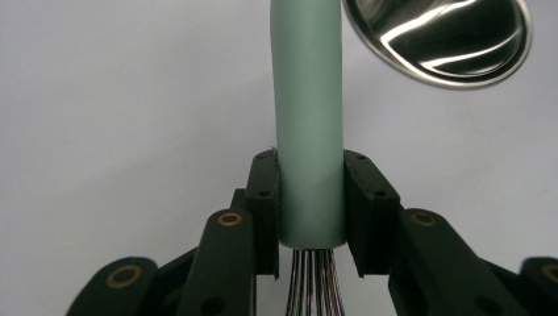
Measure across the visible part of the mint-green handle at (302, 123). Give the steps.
Actual span: about 2.0 cm
Edges: (277, 124), (341, 123)
Span in pixels = sqrt((341 - 277)^2 + (124 - 123)^2) = 64 px
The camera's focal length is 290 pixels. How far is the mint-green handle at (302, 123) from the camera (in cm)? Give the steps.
Distance = focal length * actual span / span in pixels = 290 * 2.0 / 64 = 9.1 cm
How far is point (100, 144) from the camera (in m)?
0.157
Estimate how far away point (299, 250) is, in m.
0.092
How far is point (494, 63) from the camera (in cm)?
20.0
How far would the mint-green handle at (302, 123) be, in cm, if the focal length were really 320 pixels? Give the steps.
Distance = focal length * actual span / span in pixels = 320 * 2.0 / 64 = 10.0 cm
